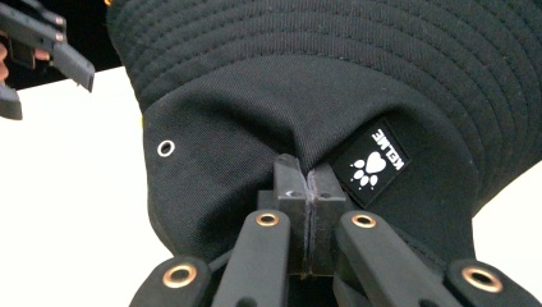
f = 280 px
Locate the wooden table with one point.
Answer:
not visible
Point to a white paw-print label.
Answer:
(x=373, y=159)
